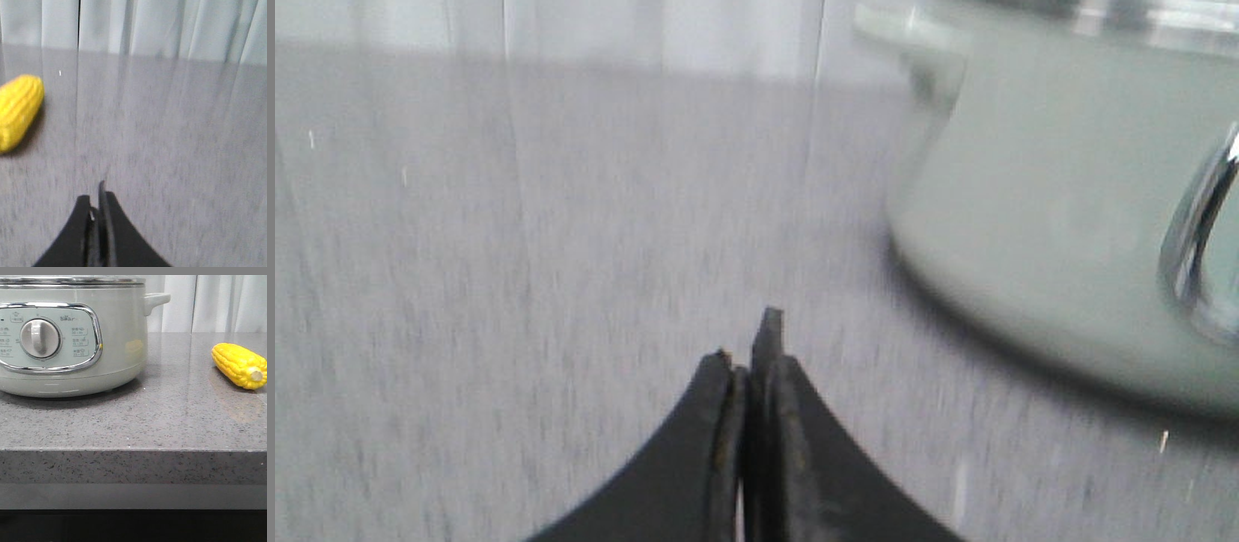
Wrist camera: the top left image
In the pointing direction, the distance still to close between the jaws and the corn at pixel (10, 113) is 8 inches.
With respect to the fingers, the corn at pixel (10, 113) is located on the left.
